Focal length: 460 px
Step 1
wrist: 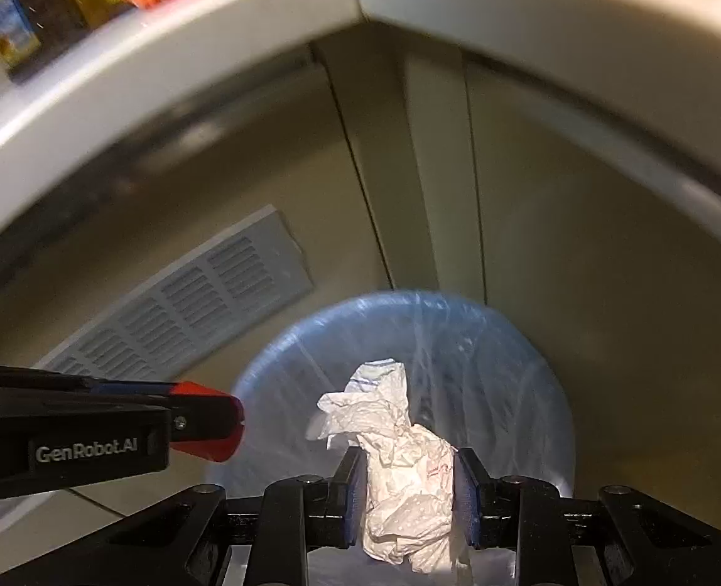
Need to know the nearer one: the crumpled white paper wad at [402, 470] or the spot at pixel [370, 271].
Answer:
the crumpled white paper wad at [402, 470]
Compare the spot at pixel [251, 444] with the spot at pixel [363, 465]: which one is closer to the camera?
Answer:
the spot at pixel [363, 465]
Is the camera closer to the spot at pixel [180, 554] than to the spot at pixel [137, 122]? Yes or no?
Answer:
yes
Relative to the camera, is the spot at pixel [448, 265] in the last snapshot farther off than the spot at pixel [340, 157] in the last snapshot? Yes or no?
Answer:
yes
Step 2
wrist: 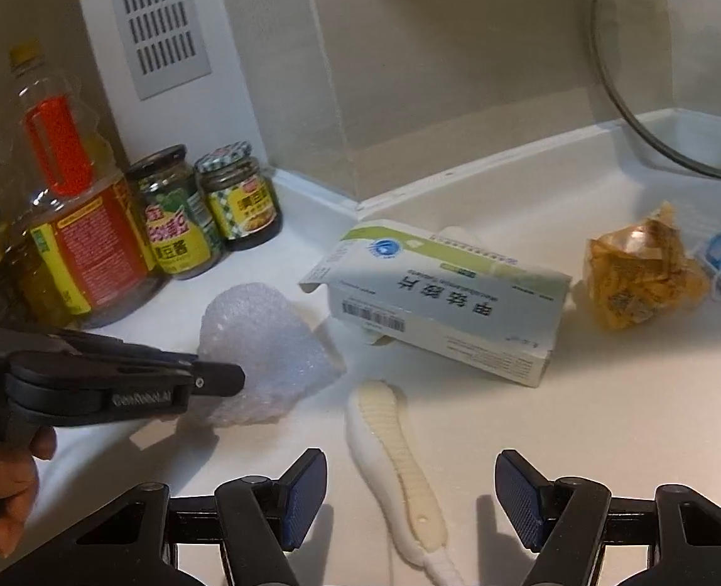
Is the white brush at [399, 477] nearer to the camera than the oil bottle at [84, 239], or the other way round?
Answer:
the white brush
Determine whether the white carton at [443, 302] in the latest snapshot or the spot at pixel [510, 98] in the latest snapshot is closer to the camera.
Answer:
the white carton at [443, 302] in the latest snapshot
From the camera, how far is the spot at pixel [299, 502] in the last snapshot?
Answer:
0.103 metres
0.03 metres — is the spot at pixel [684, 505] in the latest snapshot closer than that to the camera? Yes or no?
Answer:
no
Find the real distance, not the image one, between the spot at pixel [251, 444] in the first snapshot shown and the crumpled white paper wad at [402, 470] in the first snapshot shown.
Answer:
0.247 metres
